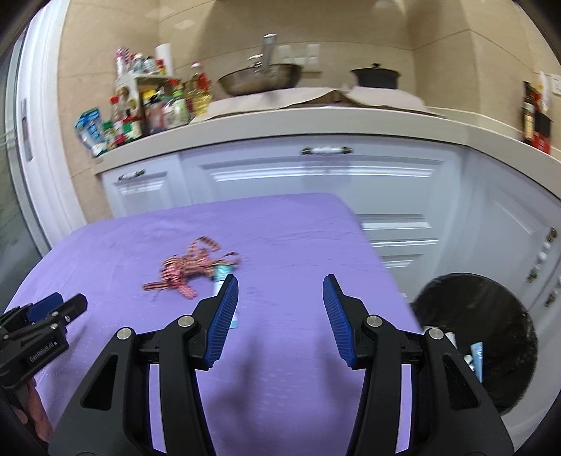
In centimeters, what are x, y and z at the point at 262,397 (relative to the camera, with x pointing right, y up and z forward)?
(-1.4, -13.0, 12.5)

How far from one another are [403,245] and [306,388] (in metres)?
0.60

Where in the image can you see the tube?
(222, 275)

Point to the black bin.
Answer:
(491, 337)

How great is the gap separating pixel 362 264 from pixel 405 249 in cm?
47.2

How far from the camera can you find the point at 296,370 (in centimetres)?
14.4

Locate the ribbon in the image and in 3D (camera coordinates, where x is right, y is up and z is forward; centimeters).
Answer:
(186, 268), at (-11.4, -5.1, 23.8)

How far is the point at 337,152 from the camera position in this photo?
0.47m

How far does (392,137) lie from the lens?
44.1cm

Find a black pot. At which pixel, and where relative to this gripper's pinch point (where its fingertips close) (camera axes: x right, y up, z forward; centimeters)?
[375,77], offset (32.5, 55.1, 43.6)

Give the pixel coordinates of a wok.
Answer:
(259, 79)

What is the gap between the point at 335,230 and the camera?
1.034ft

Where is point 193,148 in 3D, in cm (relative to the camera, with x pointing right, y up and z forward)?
(-23.5, 20.9, 51.6)

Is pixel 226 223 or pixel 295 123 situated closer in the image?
pixel 226 223

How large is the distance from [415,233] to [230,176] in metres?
0.57

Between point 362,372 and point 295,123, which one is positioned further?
point 295,123

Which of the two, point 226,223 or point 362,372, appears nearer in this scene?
point 362,372

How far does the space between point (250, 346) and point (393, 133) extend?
1.661ft

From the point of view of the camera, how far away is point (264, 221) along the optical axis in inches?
14.01

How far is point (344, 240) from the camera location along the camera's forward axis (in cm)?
29.2

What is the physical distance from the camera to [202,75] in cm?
67.9

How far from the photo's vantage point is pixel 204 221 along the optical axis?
0.38 meters
